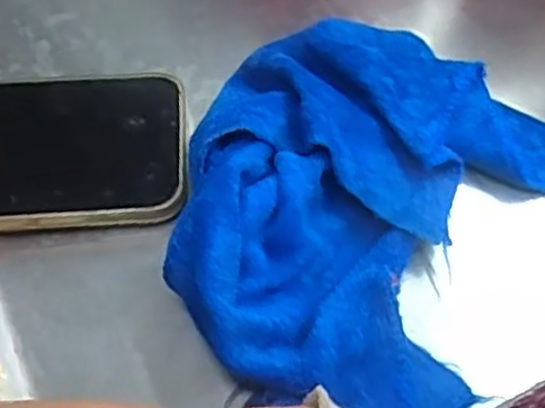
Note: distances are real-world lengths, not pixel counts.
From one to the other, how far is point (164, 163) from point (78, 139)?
0.040 m

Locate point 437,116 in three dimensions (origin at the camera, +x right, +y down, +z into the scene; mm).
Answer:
(71, -38, 316)

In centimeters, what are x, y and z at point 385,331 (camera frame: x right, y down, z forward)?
(4.2, 4.8, 27.5)

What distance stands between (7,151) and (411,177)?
172mm

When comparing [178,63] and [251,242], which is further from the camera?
[178,63]

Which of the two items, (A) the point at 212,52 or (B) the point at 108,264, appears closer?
(B) the point at 108,264

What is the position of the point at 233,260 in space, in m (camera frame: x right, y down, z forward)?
(-0.014, 0.021, 0.269)

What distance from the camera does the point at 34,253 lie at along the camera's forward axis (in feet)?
1.063

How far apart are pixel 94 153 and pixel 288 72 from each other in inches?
3.58

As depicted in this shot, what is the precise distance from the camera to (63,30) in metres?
0.381

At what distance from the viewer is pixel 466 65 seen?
12.75 inches

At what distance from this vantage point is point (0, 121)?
33.1 centimetres

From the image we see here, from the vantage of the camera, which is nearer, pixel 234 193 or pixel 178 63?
pixel 234 193

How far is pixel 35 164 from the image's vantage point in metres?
0.316

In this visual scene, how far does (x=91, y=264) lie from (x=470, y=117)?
177 mm

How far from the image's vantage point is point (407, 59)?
0.329 m

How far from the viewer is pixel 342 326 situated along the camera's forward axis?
0.885ft

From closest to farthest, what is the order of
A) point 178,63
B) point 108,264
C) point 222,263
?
point 222,263 < point 108,264 < point 178,63

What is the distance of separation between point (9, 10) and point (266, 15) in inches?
5.20

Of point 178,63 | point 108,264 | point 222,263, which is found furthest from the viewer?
point 178,63

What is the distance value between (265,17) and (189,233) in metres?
0.155

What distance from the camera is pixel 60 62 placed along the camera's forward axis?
369 mm

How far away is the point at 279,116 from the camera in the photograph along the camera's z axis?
0.308 metres
